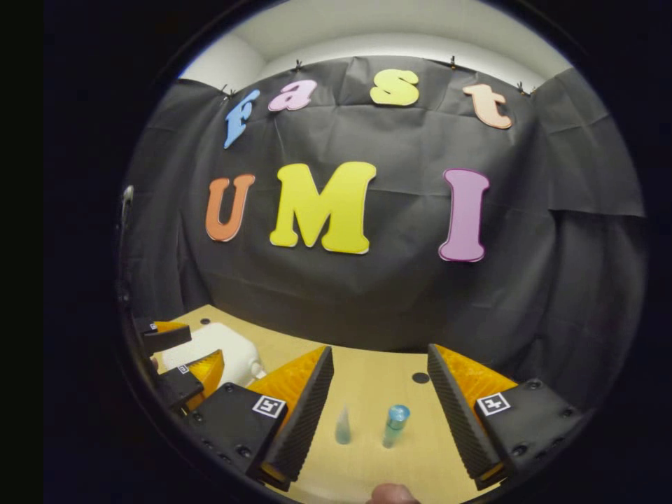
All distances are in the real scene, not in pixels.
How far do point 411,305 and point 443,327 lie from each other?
150 millimetres

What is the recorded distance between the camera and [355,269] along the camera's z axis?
0.727 m

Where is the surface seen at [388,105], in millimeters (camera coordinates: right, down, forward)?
(165, -651, 705)

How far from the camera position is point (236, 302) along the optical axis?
916 millimetres

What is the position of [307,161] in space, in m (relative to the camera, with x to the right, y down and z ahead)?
(-0.116, -0.384, 0.798)

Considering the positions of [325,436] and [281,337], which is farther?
[281,337]

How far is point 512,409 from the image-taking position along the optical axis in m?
0.044

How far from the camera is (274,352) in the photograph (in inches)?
26.97

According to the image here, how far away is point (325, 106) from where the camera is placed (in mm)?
781

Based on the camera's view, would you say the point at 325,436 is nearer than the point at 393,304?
Yes

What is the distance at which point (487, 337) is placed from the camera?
25.15 inches

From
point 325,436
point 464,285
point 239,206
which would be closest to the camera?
point 325,436

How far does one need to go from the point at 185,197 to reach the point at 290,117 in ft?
2.286

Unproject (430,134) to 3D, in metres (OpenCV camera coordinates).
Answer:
(0.302, -0.477, 0.660)

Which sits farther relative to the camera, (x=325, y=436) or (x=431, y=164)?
(x=431, y=164)

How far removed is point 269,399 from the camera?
0.073 m

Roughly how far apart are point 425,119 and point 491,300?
774mm

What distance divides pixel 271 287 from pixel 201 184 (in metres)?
0.732

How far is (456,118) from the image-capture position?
634mm

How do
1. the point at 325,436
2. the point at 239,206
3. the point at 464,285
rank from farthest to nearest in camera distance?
the point at 239,206 → the point at 464,285 → the point at 325,436

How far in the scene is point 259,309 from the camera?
0.876 m

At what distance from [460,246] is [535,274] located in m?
0.349

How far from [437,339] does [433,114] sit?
3.053ft
